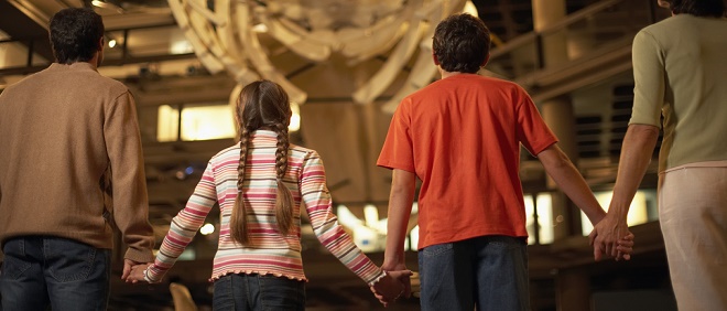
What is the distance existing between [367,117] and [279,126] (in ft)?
16.8

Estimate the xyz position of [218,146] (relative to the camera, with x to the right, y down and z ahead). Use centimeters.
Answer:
(-146, -9, 1033)

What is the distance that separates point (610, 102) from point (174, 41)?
518 centimetres

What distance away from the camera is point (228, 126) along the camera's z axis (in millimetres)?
10281

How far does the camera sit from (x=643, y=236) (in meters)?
10.1

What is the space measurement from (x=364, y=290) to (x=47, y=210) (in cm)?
923

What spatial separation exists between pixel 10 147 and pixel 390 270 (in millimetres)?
1042

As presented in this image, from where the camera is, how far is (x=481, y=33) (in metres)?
2.70

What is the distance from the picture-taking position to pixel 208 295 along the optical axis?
424 inches

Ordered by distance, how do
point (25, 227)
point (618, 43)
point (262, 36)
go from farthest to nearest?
point (618, 43)
point (262, 36)
point (25, 227)

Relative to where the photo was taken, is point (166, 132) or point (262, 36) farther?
point (166, 132)

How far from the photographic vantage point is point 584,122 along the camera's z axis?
519 inches

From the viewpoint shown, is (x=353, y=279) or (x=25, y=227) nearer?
(x=25, y=227)

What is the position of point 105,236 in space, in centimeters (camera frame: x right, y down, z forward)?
(-64, 20, 251)

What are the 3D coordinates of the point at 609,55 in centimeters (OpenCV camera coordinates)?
(243, -99, 1011)

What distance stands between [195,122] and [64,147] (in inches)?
307

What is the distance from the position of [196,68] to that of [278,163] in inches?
294

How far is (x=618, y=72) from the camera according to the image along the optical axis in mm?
10078

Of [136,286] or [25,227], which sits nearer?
[25,227]

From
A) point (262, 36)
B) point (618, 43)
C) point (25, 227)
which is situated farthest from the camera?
point (618, 43)

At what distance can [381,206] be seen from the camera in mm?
7938

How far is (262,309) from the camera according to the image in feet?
8.52

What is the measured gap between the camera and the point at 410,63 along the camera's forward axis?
7750 mm
